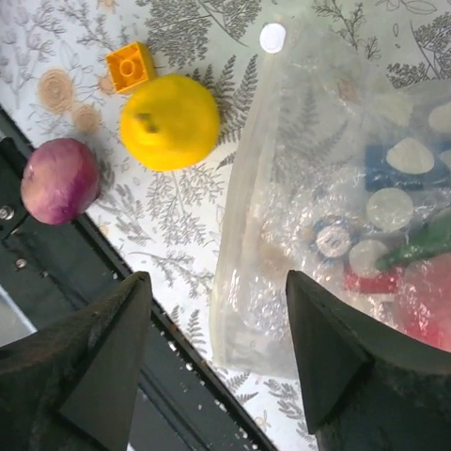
**Question:** If the gripper pulled the purple onion sideways toward itself, which way would the purple onion slide, left or right, from the camera's view?
**Answer:** right

**Question:** Sliding a ruler held flat across the picture from its bottom edge upward, which of the purple onion or the yellow lemon does the ruler reach first?
**Answer:** the purple onion

**Question:** In a left-right flipped copy of this image, is the gripper to the right or left of the orange block at [129, 61]?
**Answer:** left

**Question:** To find the purple onion in a copy of this photo rotated 180 degrees, should you look on the right or left?
**Answer:** right

